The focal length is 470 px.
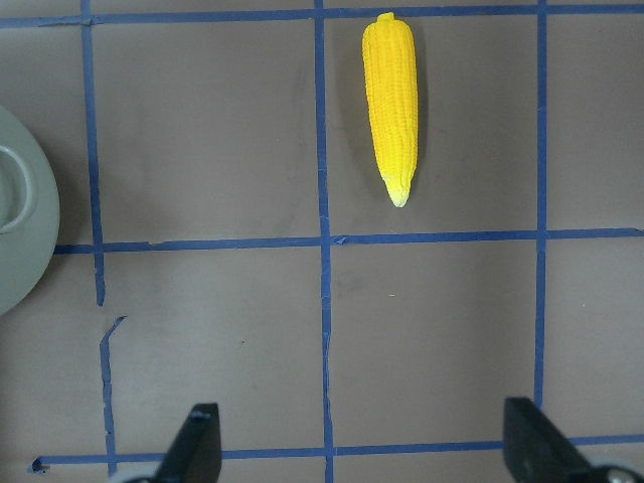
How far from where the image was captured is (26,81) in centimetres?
48.1

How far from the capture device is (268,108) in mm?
489

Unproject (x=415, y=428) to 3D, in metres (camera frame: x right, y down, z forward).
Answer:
(0.103, 0.209, 0.527)

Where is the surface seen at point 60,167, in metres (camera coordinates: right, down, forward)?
(-0.276, -0.080, 0.490)

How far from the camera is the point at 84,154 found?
0.489 metres

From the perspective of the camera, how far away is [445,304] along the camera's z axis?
1.686 feet

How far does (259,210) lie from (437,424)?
1.020ft

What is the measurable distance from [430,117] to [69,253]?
41.0 cm

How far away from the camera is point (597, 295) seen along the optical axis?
0.516 metres

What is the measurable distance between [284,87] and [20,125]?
0.850 feet

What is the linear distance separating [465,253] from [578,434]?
0.249 m

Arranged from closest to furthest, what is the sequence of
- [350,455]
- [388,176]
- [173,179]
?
[388,176], [173,179], [350,455]

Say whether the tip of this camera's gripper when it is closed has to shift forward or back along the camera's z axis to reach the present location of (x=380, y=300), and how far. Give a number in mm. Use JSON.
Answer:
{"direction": "forward", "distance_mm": 352}

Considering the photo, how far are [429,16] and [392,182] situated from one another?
0.181 m

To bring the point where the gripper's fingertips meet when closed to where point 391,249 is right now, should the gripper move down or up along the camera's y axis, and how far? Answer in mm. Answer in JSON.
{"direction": "up", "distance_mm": 51}

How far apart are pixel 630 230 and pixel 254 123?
42.4 cm

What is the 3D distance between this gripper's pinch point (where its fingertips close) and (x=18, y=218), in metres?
0.349

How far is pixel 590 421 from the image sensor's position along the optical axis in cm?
53.0

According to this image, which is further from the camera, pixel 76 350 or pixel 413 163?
pixel 76 350

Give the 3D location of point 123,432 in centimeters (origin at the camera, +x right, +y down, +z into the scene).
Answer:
(-22.3, 21.1, 52.1)

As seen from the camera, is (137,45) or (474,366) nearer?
(137,45)

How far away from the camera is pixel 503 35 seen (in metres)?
0.487

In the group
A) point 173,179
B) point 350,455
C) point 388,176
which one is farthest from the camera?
point 350,455

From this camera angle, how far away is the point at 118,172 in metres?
0.492

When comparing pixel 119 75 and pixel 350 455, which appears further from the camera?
pixel 350 455

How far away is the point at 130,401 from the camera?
51.7 centimetres

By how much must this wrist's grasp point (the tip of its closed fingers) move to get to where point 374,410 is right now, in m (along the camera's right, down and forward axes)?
(0.046, 0.130, 0.363)
